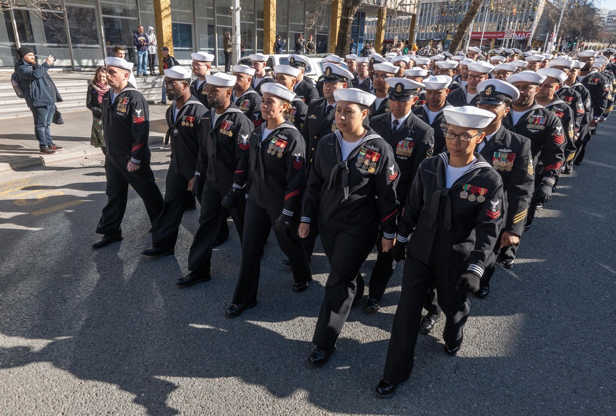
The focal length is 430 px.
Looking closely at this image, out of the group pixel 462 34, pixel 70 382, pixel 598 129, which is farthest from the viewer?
pixel 462 34

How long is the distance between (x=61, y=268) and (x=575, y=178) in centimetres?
922

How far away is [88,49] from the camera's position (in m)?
18.3

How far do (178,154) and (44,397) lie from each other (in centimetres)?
265

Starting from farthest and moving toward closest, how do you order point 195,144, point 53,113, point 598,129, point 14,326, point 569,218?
point 598,129 → point 53,113 → point 569,218 → point 195,144 → point 14,326

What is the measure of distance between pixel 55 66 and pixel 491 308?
19353 millimetres

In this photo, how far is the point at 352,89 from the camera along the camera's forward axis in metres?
3.35

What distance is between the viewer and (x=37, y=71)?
27.1 ft

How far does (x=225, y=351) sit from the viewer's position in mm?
3496

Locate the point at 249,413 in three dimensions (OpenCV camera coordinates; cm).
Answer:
(-40, 140, 291)

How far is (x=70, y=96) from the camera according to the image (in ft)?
43.9

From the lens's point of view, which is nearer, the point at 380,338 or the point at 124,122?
the point at 380,338

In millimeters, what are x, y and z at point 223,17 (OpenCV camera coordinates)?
(-4766, -10807, 24203)

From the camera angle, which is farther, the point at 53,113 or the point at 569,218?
the point at 53,113

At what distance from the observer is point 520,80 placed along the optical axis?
15.9 feet

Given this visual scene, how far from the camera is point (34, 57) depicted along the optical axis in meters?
8.45

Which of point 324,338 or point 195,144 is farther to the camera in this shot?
point 195,144

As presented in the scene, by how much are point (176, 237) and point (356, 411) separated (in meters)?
3.00

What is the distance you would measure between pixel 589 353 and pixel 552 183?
5.61 ft

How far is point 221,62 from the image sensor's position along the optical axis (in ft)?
84.2

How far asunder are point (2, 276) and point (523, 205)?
16.9 ft

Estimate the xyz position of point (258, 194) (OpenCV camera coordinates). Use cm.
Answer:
(-45, -13, 388)

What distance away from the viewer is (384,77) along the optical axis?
6.50 m
